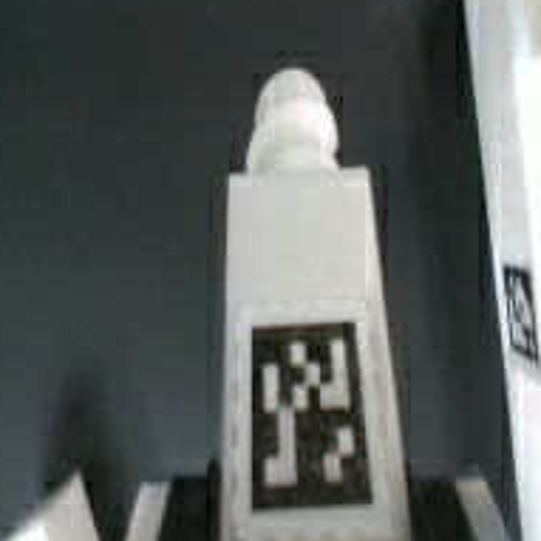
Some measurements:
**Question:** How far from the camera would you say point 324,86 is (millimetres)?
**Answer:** Close to 180 millimetres.

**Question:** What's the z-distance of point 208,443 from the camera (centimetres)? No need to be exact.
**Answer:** Point 208,443 sits about 19 centimetres away.

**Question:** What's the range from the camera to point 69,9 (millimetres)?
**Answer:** About 184 millimetres.

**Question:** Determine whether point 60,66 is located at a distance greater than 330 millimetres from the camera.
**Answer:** No

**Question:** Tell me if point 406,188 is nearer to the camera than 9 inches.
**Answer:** Yes

